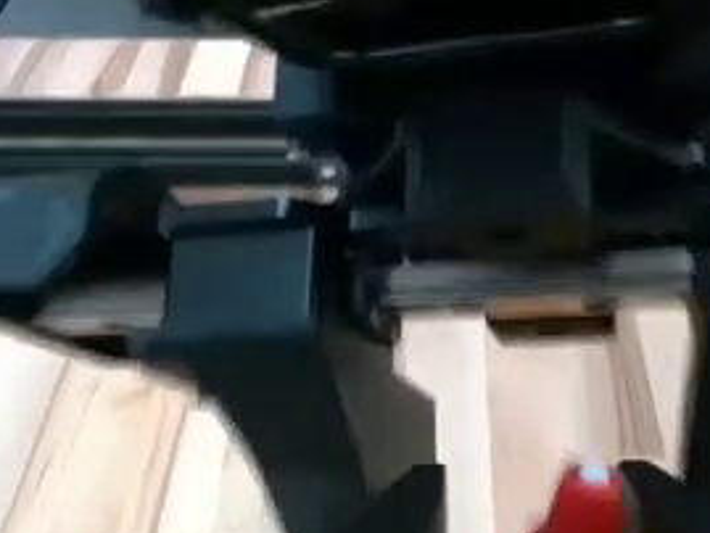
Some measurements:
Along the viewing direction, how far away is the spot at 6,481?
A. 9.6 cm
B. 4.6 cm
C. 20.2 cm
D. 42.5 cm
D

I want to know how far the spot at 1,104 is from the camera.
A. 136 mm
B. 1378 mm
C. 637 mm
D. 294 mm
C

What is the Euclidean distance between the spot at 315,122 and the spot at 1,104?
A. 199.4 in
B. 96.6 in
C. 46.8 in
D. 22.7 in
D

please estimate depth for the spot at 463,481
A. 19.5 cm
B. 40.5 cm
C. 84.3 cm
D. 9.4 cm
B

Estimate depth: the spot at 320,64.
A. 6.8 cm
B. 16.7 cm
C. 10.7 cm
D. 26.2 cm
C

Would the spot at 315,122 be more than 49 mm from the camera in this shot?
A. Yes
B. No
A

